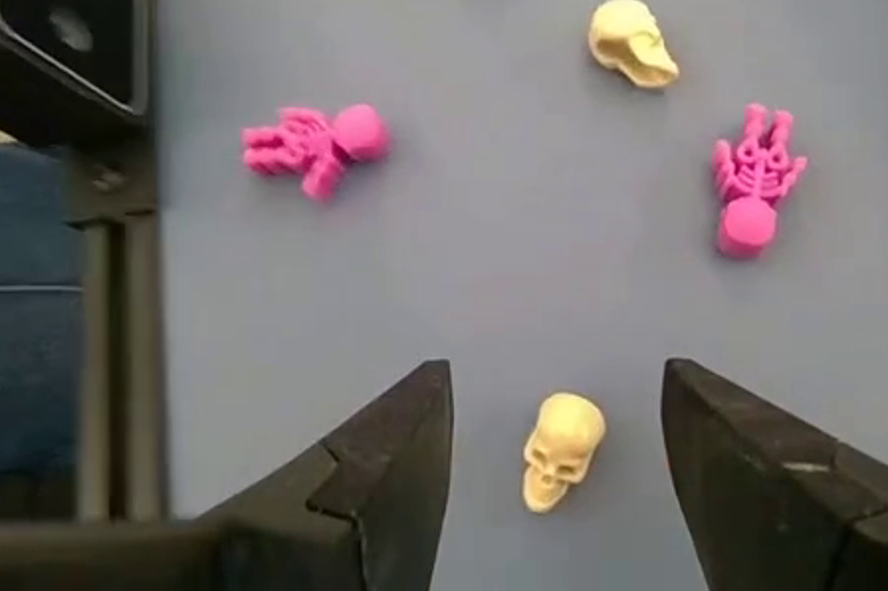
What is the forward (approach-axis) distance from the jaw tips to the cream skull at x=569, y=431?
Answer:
19 millimeters.
